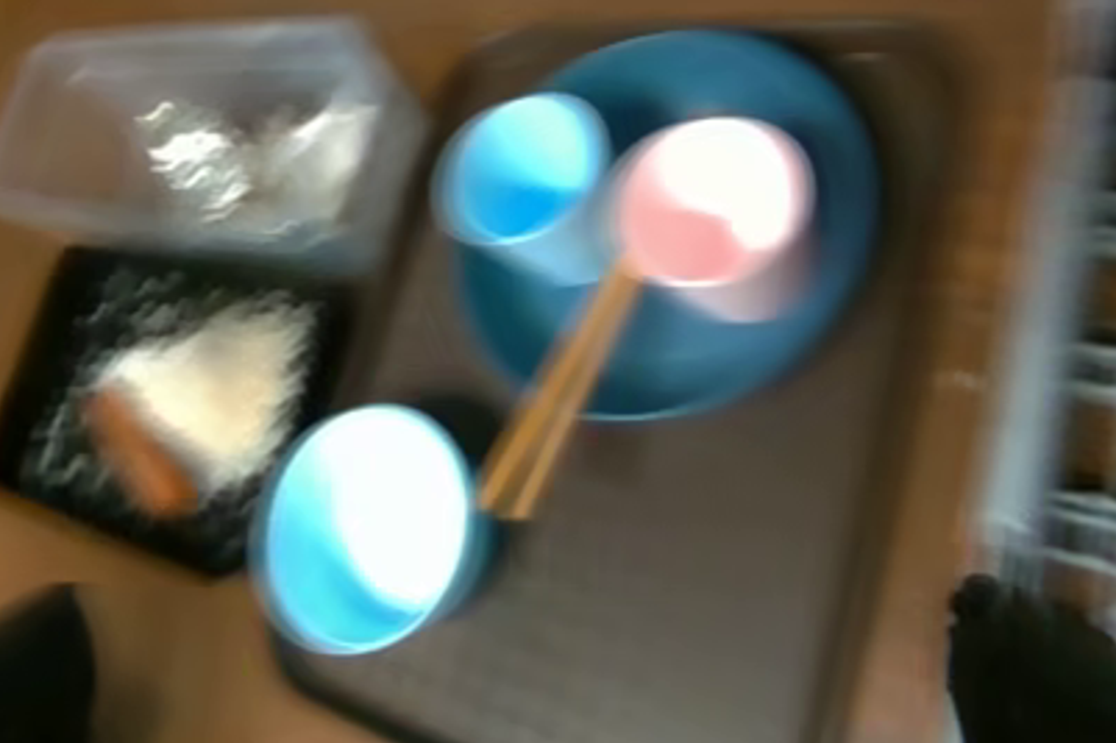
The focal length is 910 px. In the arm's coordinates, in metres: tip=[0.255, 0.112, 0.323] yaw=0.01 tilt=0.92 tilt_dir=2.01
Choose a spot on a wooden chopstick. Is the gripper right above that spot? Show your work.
Wooden chopstick: pixel (524, 454)
Where the gripper would land: (889, 679)
Offset right in the picture ≈ -0.160 m
Offset up in the picture ≈ 0.107 m
Picture right, in the arm's axes = (cos(yaw), sin(yaw)) = (cos(0.01), sin(0.01)) = (1.000, 0.010)
Picture up, in the arm's axes = (-sin(yaw), cos(yaw)) = (-0.010, 1.000)
Move = offset right × picture right + offset up × picture up = -0.160 × (1.000, 0.010) + 0.107 × (-0.010, 1.000) = (-0.161, 0.105) m
Goal = tip + move = (0.255, 0.112) + (-0.161, 0.105) = (0.094, 0.217) m
Length of the move = √((-0.161)² + 0.105²) = 0.192 m
Lined up (within 0.02 m)? 0.192 ≥ 0.02, so no
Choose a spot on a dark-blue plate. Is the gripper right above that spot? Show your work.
Dark-blue plate: pixel (660, 79)
Where the gripper would land: (889, 679)
Offset right in the picture ≈ -0.069 m
Offset up in the picture ≈ 0.294 m
Picture right, in the arm's axes = (cos(yaw), sin(yaw)) = (cos(0.01), sin(0.01)) = (1.000, 0.010)
Picture up, in the arm's axes = (-sin(yaw), cos(yaw)) = (-0.010, 1.000)
Move = offset right × picture right + offset up × picture up = -0.069 × (1.000, 0.010) + 0.294 × (-0.010, 1.000) = (-0.072, 0.293) m
Goal = tip + move = (0.255, 0.112) + (-0.072, 0.293) = (0.183, 0.405) m
Length of the move = √((-0.072)² + 0.293²) = 0.302 m
Lined up (within 0.02 m)? 0.302 ≥ 0.02, so no
